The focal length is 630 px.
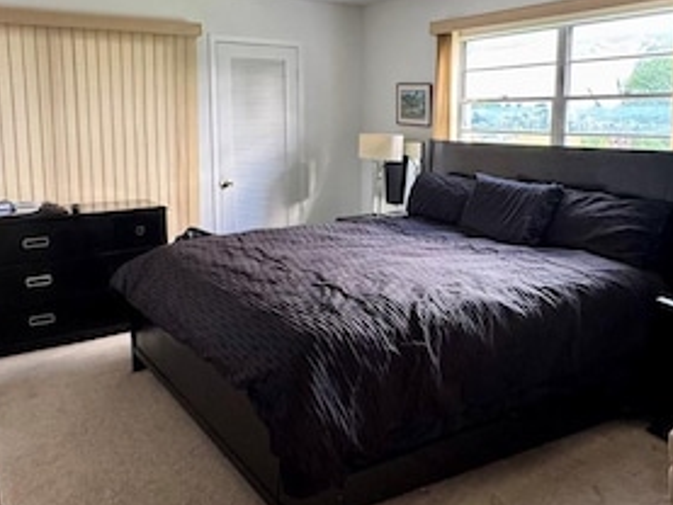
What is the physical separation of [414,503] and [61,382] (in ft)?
6.86

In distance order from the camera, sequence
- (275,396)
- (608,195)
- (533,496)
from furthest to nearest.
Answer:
1. (608,195)
2. (533,496)
3. (275,396)

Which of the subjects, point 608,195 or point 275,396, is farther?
point 608,195

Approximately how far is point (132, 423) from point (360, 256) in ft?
4.34

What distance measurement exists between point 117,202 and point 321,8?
2.42m

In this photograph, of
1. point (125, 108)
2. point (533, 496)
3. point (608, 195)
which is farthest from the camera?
point (125, 108)

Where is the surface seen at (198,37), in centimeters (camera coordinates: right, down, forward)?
(-105, -168, 483)

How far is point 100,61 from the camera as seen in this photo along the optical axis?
14.7 feet

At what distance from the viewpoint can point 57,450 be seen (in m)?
2.86

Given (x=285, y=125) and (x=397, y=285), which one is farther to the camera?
(x=285, y=125)

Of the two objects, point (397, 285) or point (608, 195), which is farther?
point (608, 195)

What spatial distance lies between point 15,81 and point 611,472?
4.16m

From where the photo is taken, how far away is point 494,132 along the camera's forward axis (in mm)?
4573

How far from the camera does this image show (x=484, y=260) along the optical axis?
10.3 feet

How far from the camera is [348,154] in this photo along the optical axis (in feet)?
19.2

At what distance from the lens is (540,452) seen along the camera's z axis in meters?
2.75

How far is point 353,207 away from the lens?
5955mm

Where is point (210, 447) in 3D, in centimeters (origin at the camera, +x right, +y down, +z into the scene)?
(-53, 82, 284)

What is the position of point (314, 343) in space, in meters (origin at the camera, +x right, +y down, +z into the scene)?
(-0.06, 0.28, 2.10)

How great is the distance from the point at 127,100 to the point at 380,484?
11.4 ft

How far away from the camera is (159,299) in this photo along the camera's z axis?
2.99 m

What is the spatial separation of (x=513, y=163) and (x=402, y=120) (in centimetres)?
143

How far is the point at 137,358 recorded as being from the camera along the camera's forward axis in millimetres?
3637
